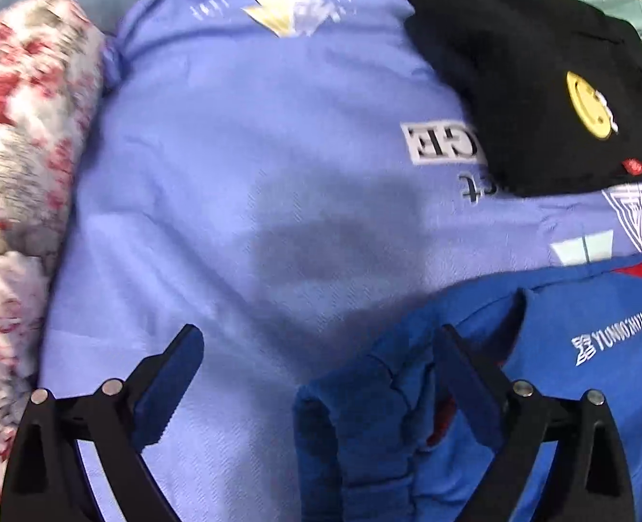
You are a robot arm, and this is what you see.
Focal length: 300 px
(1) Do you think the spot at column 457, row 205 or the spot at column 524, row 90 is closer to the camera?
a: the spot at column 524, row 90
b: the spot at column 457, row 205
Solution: a
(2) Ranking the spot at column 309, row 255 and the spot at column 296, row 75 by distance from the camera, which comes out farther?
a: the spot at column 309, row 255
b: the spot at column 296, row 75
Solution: b
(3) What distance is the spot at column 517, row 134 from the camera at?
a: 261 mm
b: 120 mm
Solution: b
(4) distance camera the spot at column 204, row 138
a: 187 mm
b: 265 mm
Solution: a
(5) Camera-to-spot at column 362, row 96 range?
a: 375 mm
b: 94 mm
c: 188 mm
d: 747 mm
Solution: c
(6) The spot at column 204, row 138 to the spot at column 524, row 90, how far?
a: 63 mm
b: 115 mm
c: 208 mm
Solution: c
